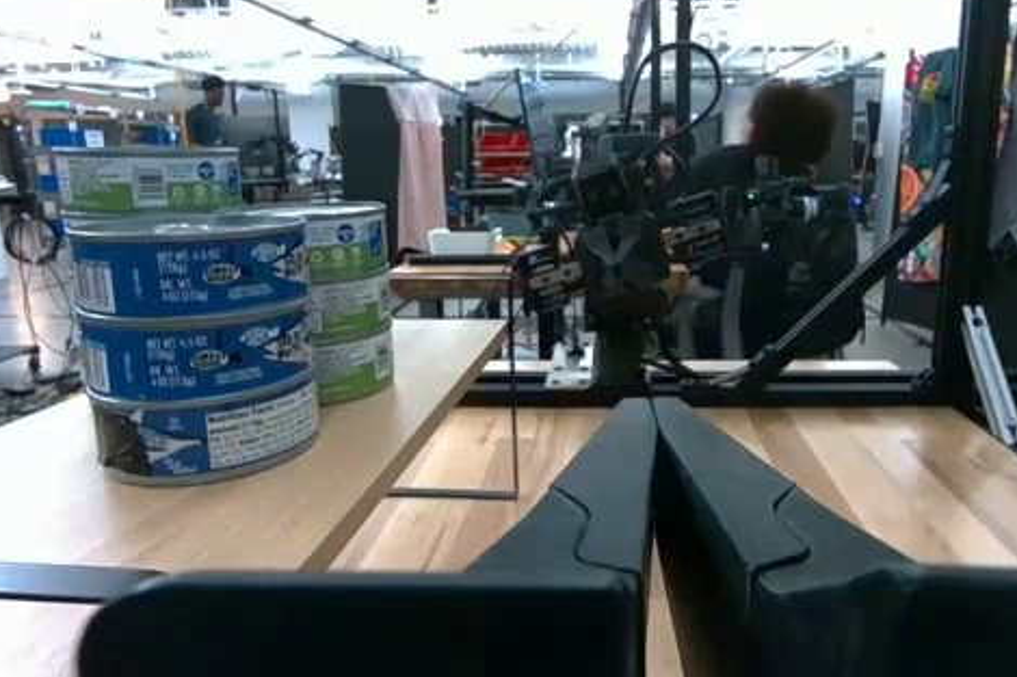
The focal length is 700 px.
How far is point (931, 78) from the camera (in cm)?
402.4
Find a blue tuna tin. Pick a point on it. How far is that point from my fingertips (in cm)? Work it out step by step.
Where the fingertips would meet: at (658, 434), depth ≈ 11.0 cm
Blue tuna tin: at (182, 264), depth ≈ 24.7 cm
Ahead = object depth − fingertip depth = 24.7 − 11.0 = 13.7 cm
Right of the fingertips ≈ -15.6 cm
Down from the fingertips ≈ -3.6 cm
Distance = √(ahead² + right² + down²) = √(13.7² + (-15.6)² + (-3.6)²) = 21.1 cm
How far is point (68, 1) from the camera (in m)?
4.638
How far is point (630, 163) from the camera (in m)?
0.619
